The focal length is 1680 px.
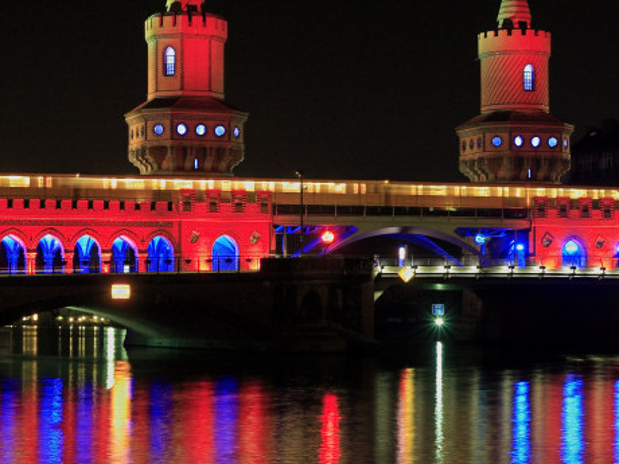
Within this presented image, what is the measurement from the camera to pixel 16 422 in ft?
203

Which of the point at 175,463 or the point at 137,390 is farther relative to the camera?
the point at 137,390

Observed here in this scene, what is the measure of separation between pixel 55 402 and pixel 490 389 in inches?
823

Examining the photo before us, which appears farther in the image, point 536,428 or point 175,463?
point 536,428

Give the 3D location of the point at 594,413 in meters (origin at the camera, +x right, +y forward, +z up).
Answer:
(11.39, 66.85, -7.27)

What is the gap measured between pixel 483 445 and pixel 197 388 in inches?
911

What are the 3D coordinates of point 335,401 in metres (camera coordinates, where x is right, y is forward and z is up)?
(1.11, 71.18, -7.20)

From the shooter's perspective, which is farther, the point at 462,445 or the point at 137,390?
the point at 137,390

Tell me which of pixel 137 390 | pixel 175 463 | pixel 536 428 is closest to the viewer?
pixel 175 463

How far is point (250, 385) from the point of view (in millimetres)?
78138

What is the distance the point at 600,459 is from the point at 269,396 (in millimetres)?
23009

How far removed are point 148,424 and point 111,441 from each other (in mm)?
5354

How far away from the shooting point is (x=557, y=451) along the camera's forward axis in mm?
54758

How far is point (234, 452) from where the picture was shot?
178 feet

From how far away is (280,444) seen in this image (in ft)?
185

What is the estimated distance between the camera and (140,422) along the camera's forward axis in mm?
62675

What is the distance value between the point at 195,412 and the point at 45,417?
19.5 feet

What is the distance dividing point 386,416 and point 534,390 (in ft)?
46.9

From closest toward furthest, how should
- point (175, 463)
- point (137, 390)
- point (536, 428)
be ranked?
point (175, 463) < point (536, 428) < point (137, 390)

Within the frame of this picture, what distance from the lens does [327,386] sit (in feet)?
256

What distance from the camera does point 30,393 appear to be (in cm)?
7502

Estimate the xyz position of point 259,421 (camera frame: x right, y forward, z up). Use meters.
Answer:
(-1.90, 63.15, -7.15)

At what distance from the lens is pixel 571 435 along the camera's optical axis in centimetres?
5939
